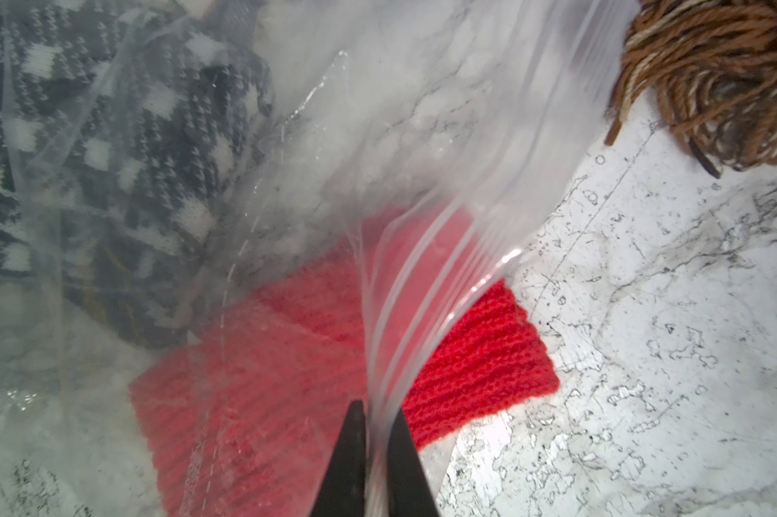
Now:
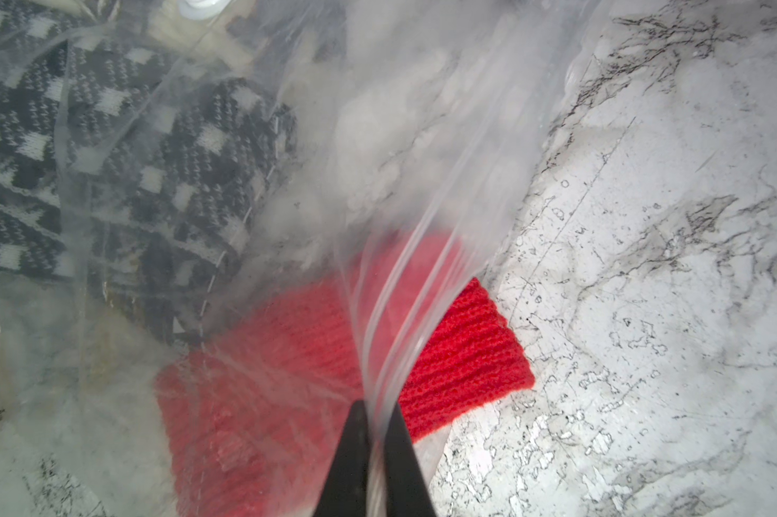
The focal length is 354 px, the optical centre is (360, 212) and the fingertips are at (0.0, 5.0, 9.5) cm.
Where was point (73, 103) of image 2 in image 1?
out of view
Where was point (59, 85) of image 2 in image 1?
out of view
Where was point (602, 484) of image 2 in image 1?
[629, 513]
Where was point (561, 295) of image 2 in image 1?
[590, 295]
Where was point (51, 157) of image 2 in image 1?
out of view
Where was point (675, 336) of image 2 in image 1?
[729, 345]
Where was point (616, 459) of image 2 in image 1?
[648, 486]
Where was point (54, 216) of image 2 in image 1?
out of view
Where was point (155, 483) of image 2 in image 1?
[133, 495]
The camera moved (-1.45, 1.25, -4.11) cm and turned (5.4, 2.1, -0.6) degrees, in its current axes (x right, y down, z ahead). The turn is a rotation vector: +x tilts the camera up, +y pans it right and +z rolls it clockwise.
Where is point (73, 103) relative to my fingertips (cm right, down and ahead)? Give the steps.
In image 1: out of view, so can't triangulate
Estimated depth ~ 22.5 cm
Right of the camera ~ -18.3 cm
Down from the camera ~ -6.5 cm
From the fingertips = (right, down, depth) - fingertips = (-18.3, -6.5, 22.5) - (0.0, 5.0, 9.5) = (-18.3, -11.5, 13.0) cm
If I closed now, would that point be between the fingertips? no
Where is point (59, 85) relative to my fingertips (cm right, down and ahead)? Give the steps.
In image 1: out of view, so can't triangulate
Estimated depth ~ 22.5 cm
Right of the camera ~ -19.2 cm
Down from the camera ~ -7.7 cm
From the fingertips = (right, down, depth) - fingertips = (-19.2, -7.7, 22.5) - (0.0, 5.0, 9.5) = (-19.2, -12.7, 13.0) cm
If I closed now, would that point be between the fingertips? no
